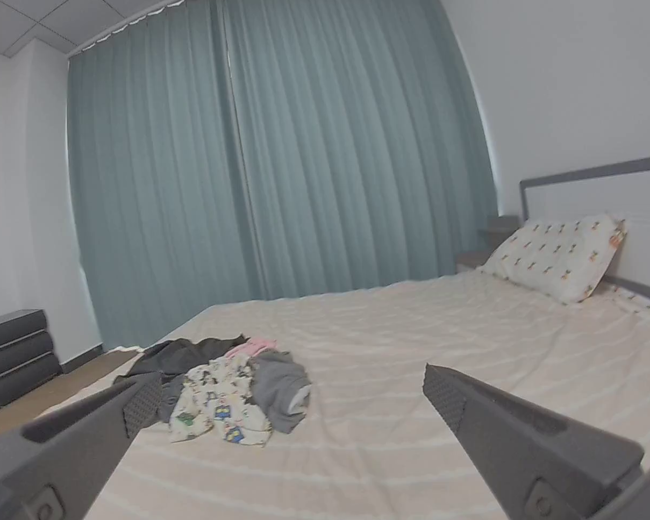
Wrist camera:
> Need depth of the spot at (359, 312) from the camera.
1.21m.
> I want to know how far the spot at (293, 329) is from the camera.
1.12m.
> Answer this for the image: the spot at (420, 372) closer to the camera than the spot at (464, 223)? Yes or no?
Yes.
> How far does the camera sit from the spot at (64, 251)?
1.69m.
> Tell me the distance from the viewpoint to the spot at (46, 184).
1.51m.
> Check whether the distance from the camera to the spot at (293, 251) is below 3m. Yes or no?
Yes.
